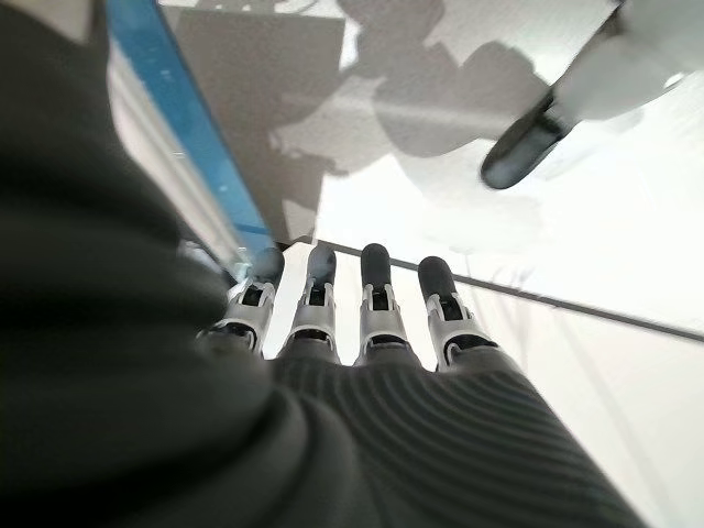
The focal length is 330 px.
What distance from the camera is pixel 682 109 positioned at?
0.392m

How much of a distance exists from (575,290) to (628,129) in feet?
0.820

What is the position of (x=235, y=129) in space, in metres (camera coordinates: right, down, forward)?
(-0.163, -0.255, 0.604)

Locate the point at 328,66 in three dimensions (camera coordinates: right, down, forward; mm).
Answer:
(7, -307, 499)

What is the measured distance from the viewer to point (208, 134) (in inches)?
10.96

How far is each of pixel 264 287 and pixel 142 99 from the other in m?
0.202

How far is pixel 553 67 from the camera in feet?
1.364

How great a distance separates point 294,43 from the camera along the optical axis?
1.634ft

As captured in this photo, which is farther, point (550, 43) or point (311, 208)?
point (311, 208)

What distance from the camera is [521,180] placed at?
48.6 cm

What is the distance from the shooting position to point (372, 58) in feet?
1.556

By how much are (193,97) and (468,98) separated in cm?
38.6

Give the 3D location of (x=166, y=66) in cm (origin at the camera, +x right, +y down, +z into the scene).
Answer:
(-11.0, -14.0, 22.7)

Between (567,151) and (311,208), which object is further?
(311,208)

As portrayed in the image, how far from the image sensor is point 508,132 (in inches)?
18.11

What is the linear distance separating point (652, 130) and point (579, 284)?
0.775ft

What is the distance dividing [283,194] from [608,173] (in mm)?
513

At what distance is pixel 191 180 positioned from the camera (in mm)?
295

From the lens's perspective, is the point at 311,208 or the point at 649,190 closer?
the point at 649,190

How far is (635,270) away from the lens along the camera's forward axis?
0.485 meters

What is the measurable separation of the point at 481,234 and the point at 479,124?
173mm
